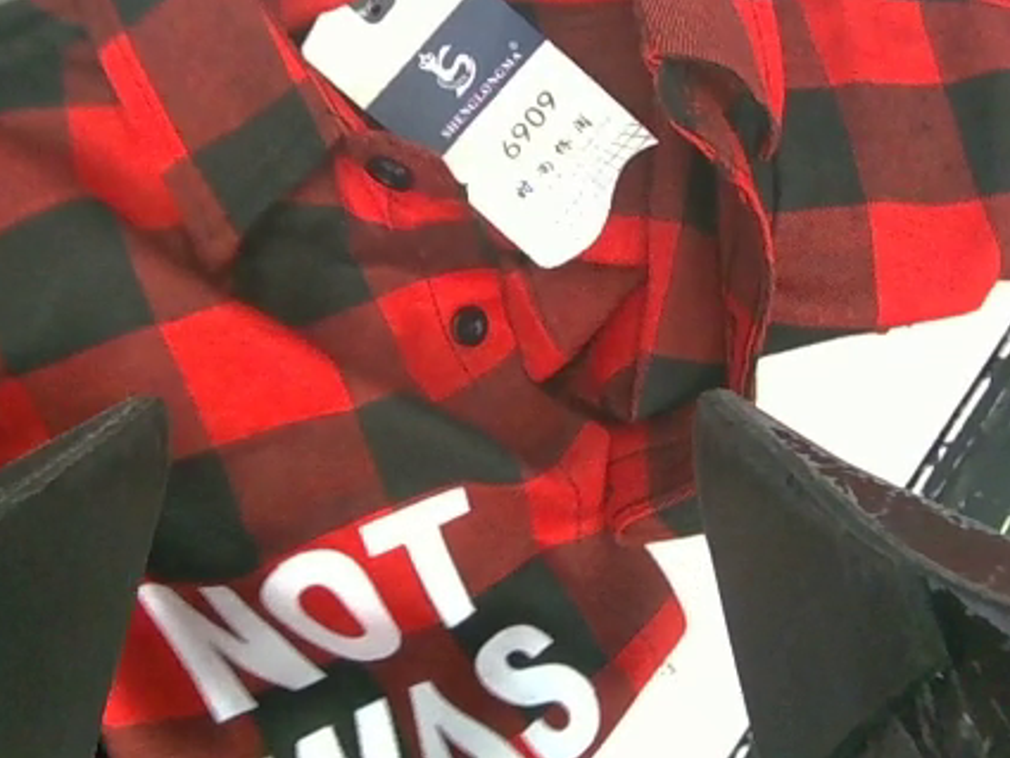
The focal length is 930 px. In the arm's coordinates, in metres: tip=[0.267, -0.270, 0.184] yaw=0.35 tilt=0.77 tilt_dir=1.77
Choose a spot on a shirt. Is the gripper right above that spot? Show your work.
Shirt: at (255, 274)
Going straight down, the gripper lands at: (388, 314)
Gap right in the image ≈ -0.037 m
Gap up in the image ≈ 0.012 m
Image right, in the arm's axes = (cos(yaw), sin(yaw)) = (cos(0.35), sin(0.35)) = (0.939, 0.343)
Image up, in the arm's axes = (-sin(yaw), cos(yaw)) = (-0.343, 0.939)
Move = gap right × image right + gap up × image up = -0.037 × (0.939, 0.343) + 0.012 × (-0.343, 0.939) = (-0.039, -0.001) m
New position = tip + move = (0.267, -0.270) + (-0.039, -0.001) = (0.228, -0.271) m
Distance to move = √((-0.039)² + (-0.001)²) = 0.039 m
Lined up (within 0.02 m)? 0.039 ≥ 0.02, so no
